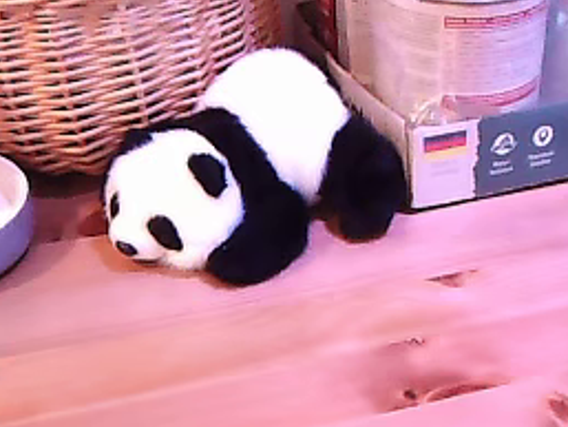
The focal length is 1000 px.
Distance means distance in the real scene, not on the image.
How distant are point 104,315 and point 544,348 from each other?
0.214 m

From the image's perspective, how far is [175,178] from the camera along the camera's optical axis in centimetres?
52.0

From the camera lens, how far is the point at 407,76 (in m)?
0.563

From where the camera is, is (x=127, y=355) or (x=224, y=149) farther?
(x=224, y=149)

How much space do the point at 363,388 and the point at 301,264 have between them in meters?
0.106

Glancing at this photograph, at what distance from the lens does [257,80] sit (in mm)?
567

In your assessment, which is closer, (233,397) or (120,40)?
(233,397)

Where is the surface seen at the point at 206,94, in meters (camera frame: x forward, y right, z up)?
(0.578, -0.041, 0.064)

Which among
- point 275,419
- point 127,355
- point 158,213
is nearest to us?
point 275,419

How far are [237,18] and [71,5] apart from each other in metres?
0.097

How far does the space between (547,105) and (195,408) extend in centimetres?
27.4

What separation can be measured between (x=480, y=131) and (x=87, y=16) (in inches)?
8.42

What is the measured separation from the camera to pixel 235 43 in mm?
608

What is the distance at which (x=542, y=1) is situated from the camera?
551mm

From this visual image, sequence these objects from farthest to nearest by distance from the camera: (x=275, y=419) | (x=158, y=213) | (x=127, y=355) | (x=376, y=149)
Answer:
1. (x=376, y=149)
2. (x=158, y=213)
3. (x=127, y=355)
4. (x=275, y=419)

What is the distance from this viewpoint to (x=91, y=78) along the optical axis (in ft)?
1.877

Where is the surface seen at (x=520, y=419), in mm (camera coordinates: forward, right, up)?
(423, 102, -89)

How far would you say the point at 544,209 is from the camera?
0.575 meters

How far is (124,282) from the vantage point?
52.9 centimetres

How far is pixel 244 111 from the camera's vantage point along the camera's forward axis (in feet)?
1.824

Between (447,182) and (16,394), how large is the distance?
259 mm

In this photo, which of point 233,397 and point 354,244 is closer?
point 233,397

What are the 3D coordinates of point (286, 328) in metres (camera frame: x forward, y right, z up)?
(0.489, 0.000, -0.055)
